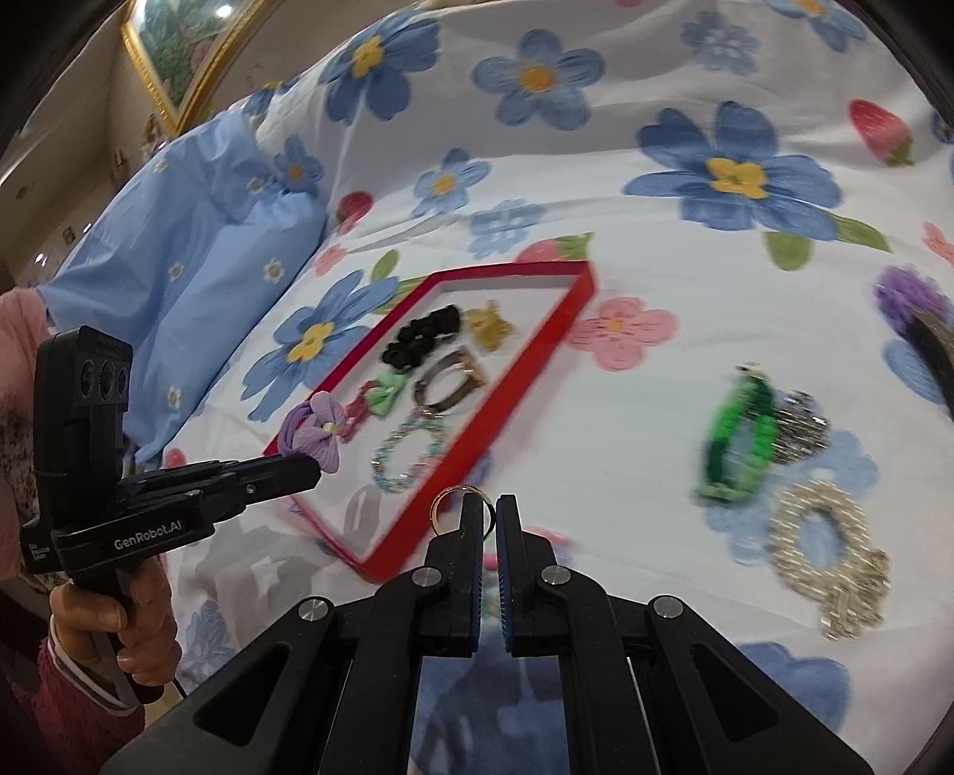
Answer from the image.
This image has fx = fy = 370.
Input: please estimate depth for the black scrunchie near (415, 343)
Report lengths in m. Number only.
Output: 0.335
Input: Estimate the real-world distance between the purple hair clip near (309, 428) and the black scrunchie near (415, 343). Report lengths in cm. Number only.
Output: 16.5
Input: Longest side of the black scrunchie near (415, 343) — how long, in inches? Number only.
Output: 3.3
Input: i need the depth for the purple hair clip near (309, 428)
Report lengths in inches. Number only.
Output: 7.5
